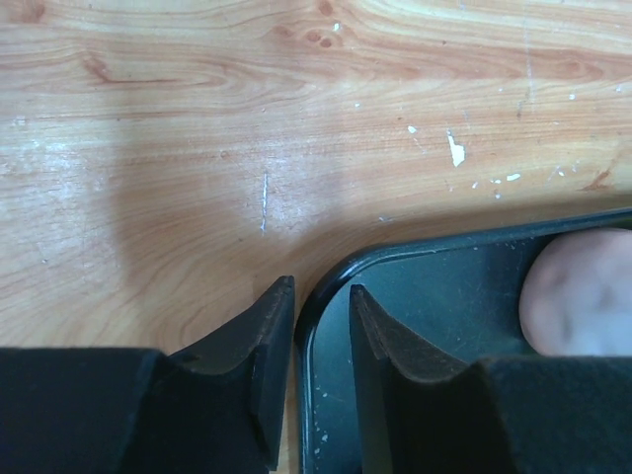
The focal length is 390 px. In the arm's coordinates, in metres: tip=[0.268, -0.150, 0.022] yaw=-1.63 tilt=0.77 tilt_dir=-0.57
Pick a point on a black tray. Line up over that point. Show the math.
Black tray: pixel (450, 288)
Going straight down, the gripper lands at: (320, 288)
Offset right in the picture ≈ 0.079 m
Offset up in the picture ≈ -0.014 m
Picture right, in the arm's axes = (cos(yaw), sin(yaw)) = (cos(-1.63), sin(-1.63)) = (-0.059, -0.998)
Picture up, in the arm's axes = (-sin(yaw), cos(yaw)) = (0.998, -0.059)
Move = offset right × picture right + offset up × picture up = 0.079 × (-0.059, -0.998) + (-0.014) × (0.998, -0.059) = (-0.019, -0.078) m
New position = tip + move = (0.268, -0.150) + (-0.019, -0.078) = (0.249, -0.228) m
Length of the move = √((-0.019)² + (-0.078)²) = 0.080 m
Already lined up (within 0.02 m)? 0.080 ≥ 0.02, so no
